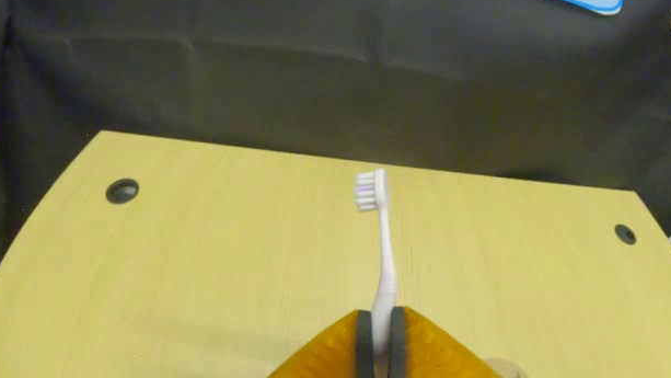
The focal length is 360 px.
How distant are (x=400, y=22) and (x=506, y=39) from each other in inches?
6.95

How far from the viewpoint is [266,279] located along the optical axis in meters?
0.42

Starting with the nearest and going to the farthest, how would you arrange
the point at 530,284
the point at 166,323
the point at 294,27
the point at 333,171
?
the point at 166,323 < the point at 530,284 < the point at 294,27 < the point at 333,171

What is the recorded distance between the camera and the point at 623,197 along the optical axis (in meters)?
0.62

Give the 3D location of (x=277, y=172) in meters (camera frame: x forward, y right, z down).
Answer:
(0.585, -0.098, -0.031)

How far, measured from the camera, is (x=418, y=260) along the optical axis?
0.47m

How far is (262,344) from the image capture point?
0.35 metres

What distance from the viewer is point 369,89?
551 millimetres

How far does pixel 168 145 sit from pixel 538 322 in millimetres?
696

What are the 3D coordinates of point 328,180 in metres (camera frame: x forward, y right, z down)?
(0.583, -0.011, -0.016)

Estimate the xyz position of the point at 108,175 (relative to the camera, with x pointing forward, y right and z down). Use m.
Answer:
(0.523, -0.400, -0.018)

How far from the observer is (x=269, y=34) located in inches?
19.88

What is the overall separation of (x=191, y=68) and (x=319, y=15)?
0.823 ft

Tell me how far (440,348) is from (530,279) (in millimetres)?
426

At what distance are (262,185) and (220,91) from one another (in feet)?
0.68

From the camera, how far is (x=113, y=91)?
1.941 feet

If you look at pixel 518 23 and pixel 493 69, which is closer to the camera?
pixel 518 23

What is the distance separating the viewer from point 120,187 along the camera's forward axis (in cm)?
50.6

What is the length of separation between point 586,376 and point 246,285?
0.46 metres

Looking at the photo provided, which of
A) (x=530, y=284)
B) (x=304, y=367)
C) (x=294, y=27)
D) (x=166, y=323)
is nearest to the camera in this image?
(x=304, y=367)

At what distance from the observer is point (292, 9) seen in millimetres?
475

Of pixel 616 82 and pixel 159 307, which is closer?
pixel 159 307

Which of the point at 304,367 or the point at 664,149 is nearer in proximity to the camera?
the point at 304,367
